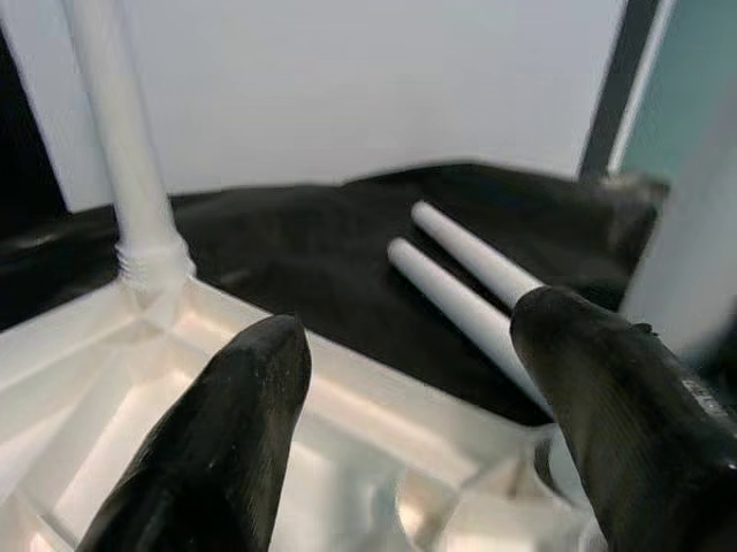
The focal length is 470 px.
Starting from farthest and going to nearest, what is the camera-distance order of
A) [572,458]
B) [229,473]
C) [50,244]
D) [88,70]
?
1. [50,244]
2. [88,70]
3. [572,458]
4. [229,473]

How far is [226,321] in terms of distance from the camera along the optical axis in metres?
0.279

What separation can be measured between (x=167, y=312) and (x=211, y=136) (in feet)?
0.860

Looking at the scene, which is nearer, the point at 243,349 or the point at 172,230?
the point at 243,349

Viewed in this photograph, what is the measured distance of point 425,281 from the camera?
0.358 m

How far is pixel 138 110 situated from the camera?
0.238 metres

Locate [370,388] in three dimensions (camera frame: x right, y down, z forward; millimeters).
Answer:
(-1, 61, 254)

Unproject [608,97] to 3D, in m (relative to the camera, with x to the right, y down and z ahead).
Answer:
(0.358, -0.271, 0.701)

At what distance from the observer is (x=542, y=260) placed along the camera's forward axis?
0.443 meters

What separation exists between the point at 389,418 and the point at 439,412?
0.026 m

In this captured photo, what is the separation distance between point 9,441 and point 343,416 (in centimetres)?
15.1

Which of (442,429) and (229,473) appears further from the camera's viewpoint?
(442,429)

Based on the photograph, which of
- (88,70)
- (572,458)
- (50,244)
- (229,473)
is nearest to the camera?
(229,473)

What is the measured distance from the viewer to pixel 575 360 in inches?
3.11

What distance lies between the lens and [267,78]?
1.553ft

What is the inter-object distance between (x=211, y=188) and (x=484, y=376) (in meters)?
0.347

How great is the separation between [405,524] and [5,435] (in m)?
0.182

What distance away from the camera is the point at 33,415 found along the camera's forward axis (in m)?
0.218

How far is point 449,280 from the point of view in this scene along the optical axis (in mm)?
350

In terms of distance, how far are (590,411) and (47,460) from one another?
234mm

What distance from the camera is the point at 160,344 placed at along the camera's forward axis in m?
0.265

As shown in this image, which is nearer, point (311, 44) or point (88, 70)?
point (88, 70)

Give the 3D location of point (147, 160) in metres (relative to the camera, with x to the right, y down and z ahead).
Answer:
(-0.119, -0.062, 0.249)
